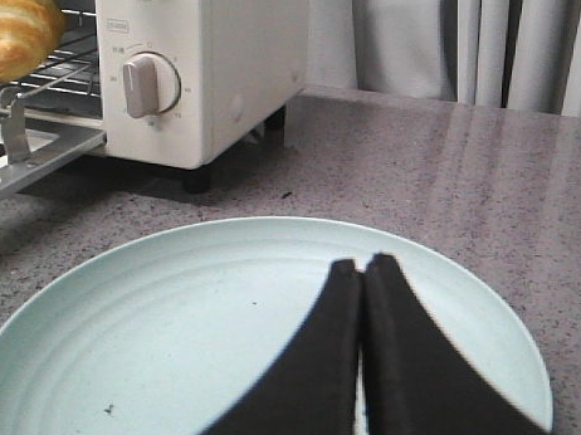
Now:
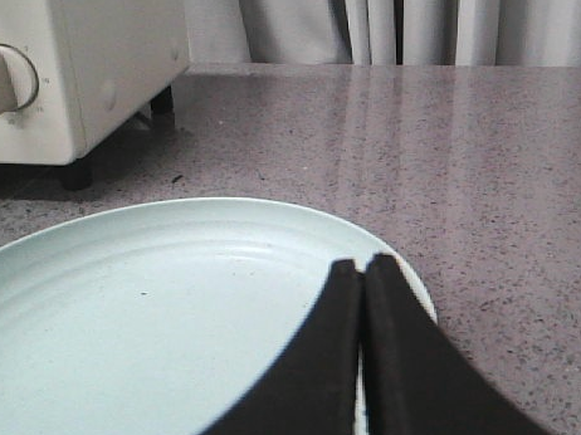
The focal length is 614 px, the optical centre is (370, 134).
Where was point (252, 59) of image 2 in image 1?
[358, 86]
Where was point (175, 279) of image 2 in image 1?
[283, 294]
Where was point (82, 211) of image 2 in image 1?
[200, 215]
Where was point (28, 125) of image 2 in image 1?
[165, 128]
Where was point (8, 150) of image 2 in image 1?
[143, 149]
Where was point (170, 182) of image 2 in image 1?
[280, 198]
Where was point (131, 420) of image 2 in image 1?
hidden
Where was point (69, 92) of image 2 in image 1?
[206, 102]
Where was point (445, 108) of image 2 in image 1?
[551, 159]
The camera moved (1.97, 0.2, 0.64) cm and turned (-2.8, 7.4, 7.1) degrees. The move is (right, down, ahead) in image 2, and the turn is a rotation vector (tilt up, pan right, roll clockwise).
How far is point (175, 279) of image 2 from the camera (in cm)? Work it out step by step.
Same point in image 1: (283, 294)
Lens distortion: small
Corrected for the turn = (283, 294) rotated by (2.8, -7.4, -7.1) degrees = (221, 280)
Disparity in x = 221 - 175 = 46 px
Pixels from centre = 221 - 370 = -149 px
Depth = (focal length * move right - pixels from centre * move ahead) / disparity = (614 * 1.97 - (-149) * 0.64) / 46 = (1209.58 - (-95.36)) / 46 = 1304.94 / 46 = 28.4 cm
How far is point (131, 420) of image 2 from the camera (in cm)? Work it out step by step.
Same point in image 1: hidden, so can't triangulate
Depth: about 21.5 cm
